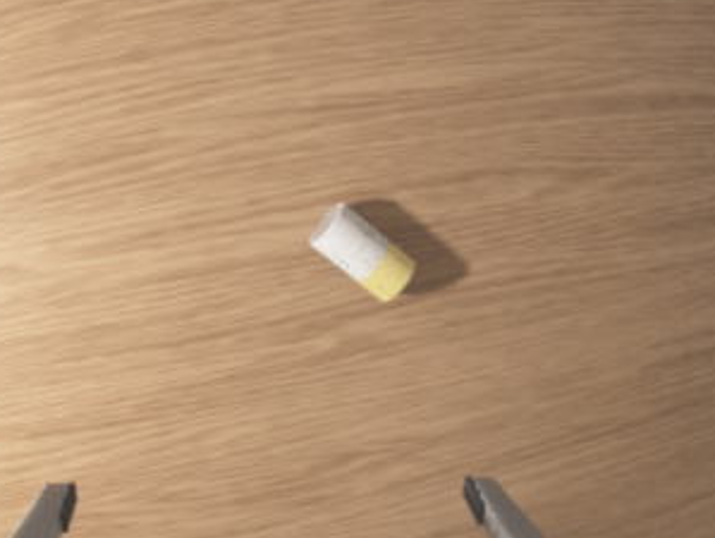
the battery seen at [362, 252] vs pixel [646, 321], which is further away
pixel [646, 321]
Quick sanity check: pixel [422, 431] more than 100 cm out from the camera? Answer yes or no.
no
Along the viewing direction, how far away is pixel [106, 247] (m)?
about 0.438 m
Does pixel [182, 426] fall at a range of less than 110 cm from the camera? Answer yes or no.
yes
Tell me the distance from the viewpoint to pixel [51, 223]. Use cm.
about 42.7 cm
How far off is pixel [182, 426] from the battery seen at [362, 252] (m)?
about 0.169 m
